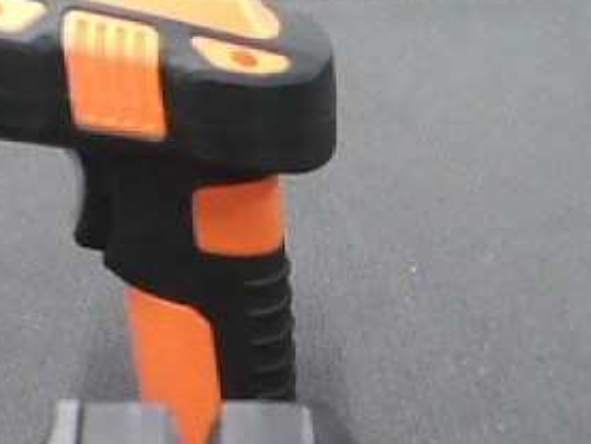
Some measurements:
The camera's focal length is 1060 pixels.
- Which is further off, the surface at x=189, y=11 or the surface at x=347, y=329?
- The surface at x=347, y=329.
- depth from camera for the upright orange-handled black scanner gun at x=153, y=123
- About 23.5 cm.
- Estimate the camera's range to the surface at x=86, y=232.
- About 27.4 cm.
- Which is nearest the camera out of the surface at x=405, y=269 and the surface at x=223, y=290?
- The surface at x=223, y=290.
- At what distance from the camera does the surface at x=24, y=301 appear?
- About 45.6 cm.
- does the surface at x=371, y=18 exceed 39 cm in distance from the camera
(yes/no)
- Yes.
- Could you work out the distance between the upright orange-handled black scanner gun at x=153, y=123 and the surface at x=371, y=18?
- About 56.8 cm.
- dist the surface at x=86, y=232 to the surface at x=223, y=290?
- About 3.9 cm.
